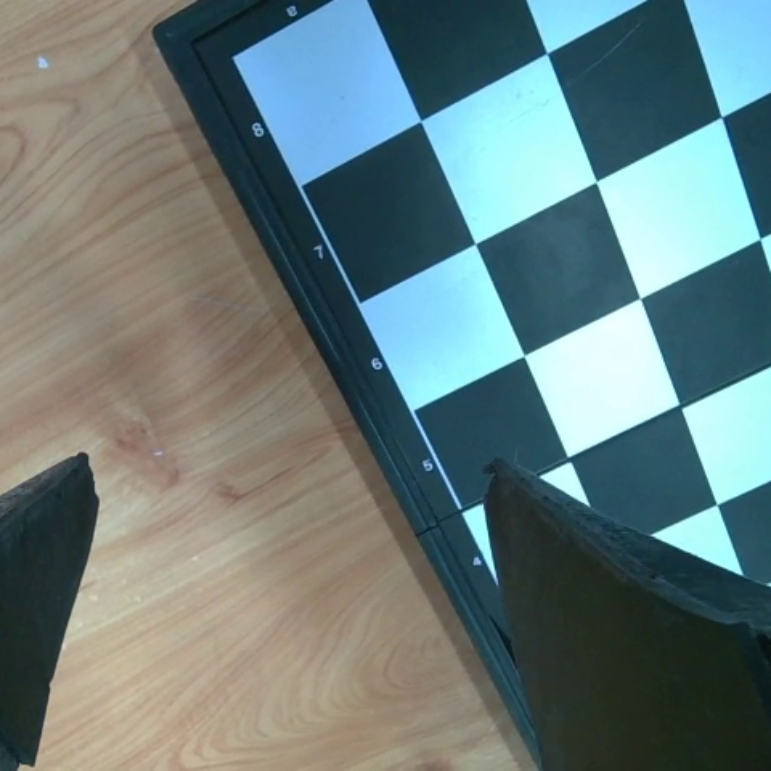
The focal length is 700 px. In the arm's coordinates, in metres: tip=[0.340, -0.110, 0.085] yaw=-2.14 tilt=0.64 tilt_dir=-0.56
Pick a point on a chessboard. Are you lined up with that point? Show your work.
Chessboard: at (603, 204)
Spot straight below the gripper: (291, 388)
Offset right in the image ≈ 0.084 m
Offset up in the image ≈ 0.058 m
Image right, in the arm's axes = (cos(yaw), sin(yaw)) = (cos(-2.14), sin(-2.14)) = (-0.539, -0.842)
Image up, in the arm's axes = (-sin(yaw), cos(yaw)) = (0.842, -0.539)
Move = offset right × image right + offset up × image up = 0.084 × (-0.539, -0.842) + 0.058 × (0.842, -0.539) = (0.004, -0.102) m
Goal = tip + move = (0.340, -0.110) + (0.004, -0.102) = (0.344, -0.212) m
Length of the move = √(0.004² + (-0.102)²) = 0.102 m
Lined up (within 0.02 m)? 0.102 ≥ 0.02, so no
